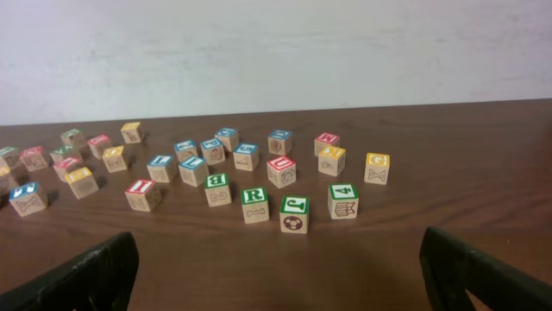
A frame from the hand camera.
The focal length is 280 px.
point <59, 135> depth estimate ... 60.2 centimetres
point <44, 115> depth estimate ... 65.7 centimetres
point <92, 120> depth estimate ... 65.8 centimetres
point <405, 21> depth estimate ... 51.8 centimetres
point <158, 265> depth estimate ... 29.4 centimetres
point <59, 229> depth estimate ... 35.1 centimetres
